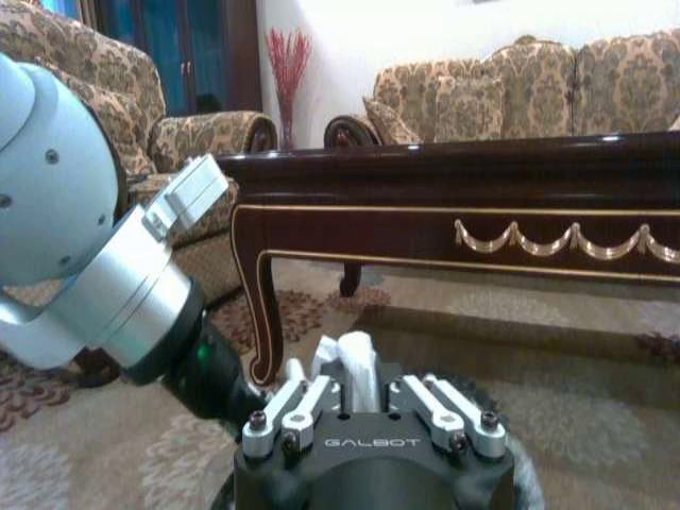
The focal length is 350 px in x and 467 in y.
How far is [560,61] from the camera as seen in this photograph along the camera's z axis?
208.5cm

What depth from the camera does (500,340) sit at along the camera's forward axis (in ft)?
3.926

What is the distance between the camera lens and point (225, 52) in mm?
2794

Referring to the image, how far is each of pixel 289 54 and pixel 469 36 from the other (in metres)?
1.430

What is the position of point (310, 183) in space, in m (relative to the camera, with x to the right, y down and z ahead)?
(-0.081, -0.145, 0.858)

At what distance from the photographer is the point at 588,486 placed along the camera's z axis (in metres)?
0.672

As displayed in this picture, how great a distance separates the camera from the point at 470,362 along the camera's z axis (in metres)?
1.080

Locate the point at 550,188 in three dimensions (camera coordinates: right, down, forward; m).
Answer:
(0.405, -0.106, 0.669)

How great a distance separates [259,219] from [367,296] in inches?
31.24

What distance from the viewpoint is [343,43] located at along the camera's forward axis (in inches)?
110.51

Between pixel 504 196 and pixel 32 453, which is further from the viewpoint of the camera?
pixel 32 453

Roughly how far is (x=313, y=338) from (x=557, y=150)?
2.914 feet

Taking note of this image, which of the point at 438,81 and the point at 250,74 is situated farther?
the point at 250,74

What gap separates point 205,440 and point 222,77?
2.663 m

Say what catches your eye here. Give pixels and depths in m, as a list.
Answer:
- table (479,176): 0.711 m

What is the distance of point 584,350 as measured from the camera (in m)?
1.114

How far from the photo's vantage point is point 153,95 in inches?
72.13

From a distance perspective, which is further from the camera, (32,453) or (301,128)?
(301,128)
